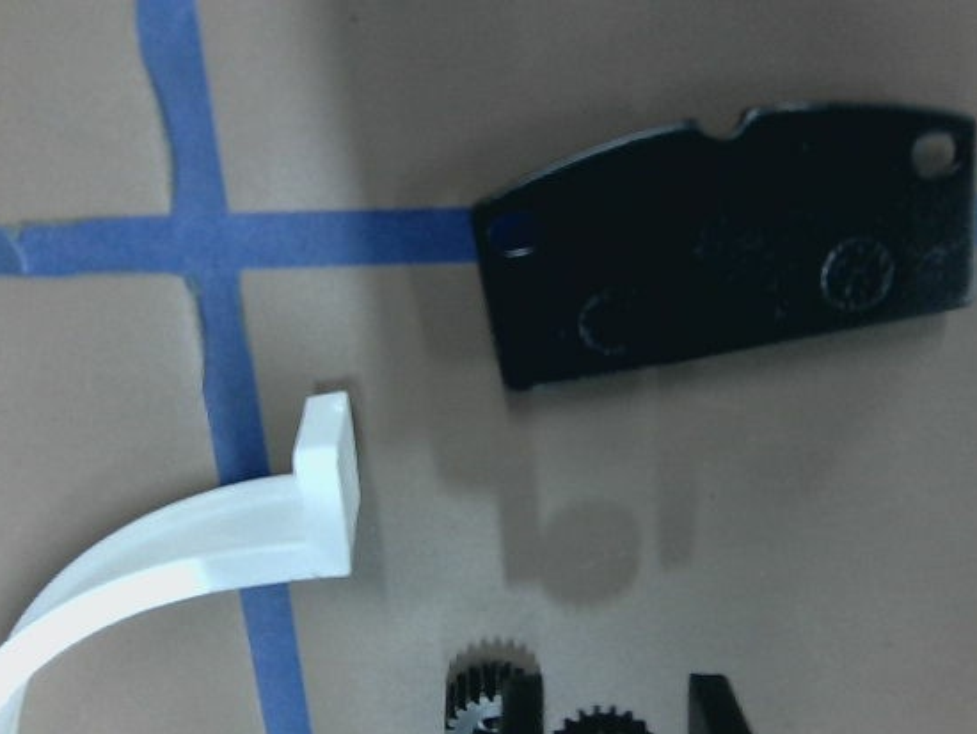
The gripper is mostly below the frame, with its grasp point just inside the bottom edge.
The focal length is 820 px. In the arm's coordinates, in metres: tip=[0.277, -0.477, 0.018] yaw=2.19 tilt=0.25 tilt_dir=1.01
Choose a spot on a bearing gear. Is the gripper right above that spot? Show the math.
Bearing gear: pixel (473, 701)
Going straight down, the gripper lands at: (615, 725)
Error right in the picture ≈ -0.028 m
Error up in the picture ≈ -0.005 m, ignoring height (the point only appears above the landing spot because of the viewpoint)
Picture right, in the arm's axes = (cos(yaw), sin(yaw)) = (cos(2.19), sin(2.19)) = (-0.580, 0.814)
Picture up, in the arm's axes = (-sin(yaw), cos(yaw)) = (-0.814, -0.580)
Move = error right × picture right + error up × picture up = -0.028 × (-0.580, 0.814) + (-0.005) × (-0.814, -0.580) = (0.020, -0.020) m
Target = tip + move = (0.277, -0.477) + (0.020, -0.020) = (0.297, -0.497) m
Length of the move = √(0.020² + (-0.020)²) = 0.028 m
Lined up (within 0.02 m)? 0.028 ≥ 0.02, so no
